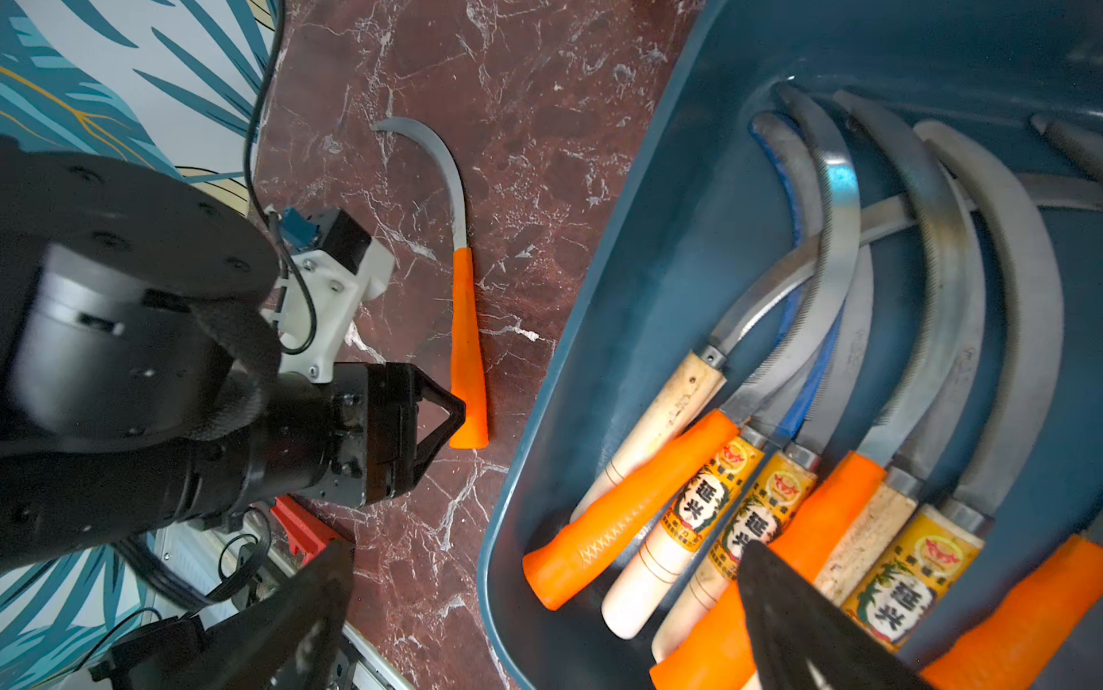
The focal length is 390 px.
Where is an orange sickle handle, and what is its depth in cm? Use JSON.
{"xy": [565, 566], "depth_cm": 22.3}
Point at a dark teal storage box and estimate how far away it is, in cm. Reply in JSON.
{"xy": [982, 63], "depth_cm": 16.6}
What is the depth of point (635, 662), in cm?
23.0
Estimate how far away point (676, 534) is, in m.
0.21
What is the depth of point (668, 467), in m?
0.21
